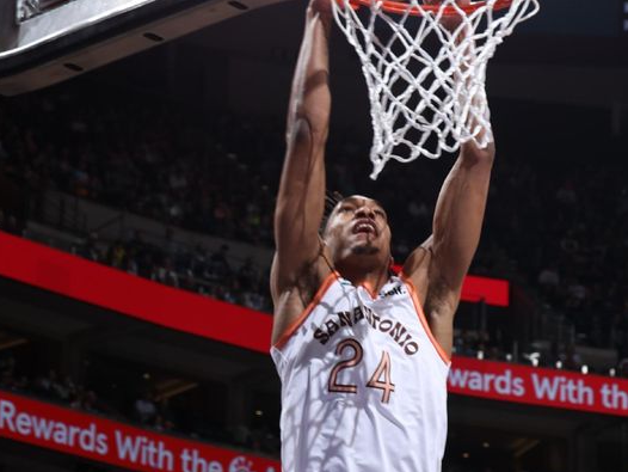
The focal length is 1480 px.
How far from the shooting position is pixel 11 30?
215 inches

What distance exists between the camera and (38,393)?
19964mm

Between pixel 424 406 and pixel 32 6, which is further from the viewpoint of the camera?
pixel 32 6

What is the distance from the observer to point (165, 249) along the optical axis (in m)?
23.4

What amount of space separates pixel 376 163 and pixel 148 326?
55.6 ft

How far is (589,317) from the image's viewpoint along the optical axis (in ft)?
87.1

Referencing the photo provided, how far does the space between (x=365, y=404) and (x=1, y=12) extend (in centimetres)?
211

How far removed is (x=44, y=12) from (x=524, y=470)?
75.2 feet

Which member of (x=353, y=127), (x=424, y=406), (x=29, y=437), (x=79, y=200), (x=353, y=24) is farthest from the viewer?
(x=353, y=127)

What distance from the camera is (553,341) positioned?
25.7 metres

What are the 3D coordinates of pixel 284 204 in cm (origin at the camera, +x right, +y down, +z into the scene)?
(-9, -10, 461)

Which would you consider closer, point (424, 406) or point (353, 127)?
point (424, 406)

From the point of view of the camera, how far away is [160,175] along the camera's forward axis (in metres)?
25.3

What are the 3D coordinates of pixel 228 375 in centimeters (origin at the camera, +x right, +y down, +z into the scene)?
(-142, 232, 2451)

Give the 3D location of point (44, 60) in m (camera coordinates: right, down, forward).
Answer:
(-0.94, -0.62, 5.23)

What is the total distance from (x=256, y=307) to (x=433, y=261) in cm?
1746

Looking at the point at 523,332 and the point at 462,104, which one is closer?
the point at 462,104

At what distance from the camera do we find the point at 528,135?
3078 centimetres

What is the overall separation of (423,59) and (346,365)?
1427 millimetres

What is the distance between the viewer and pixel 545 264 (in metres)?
27.9

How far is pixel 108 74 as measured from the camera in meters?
27.3

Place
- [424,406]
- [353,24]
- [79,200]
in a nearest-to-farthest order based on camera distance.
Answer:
[424,406] < [353,24] < [79,200]

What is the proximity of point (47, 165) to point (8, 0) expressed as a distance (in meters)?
18.0
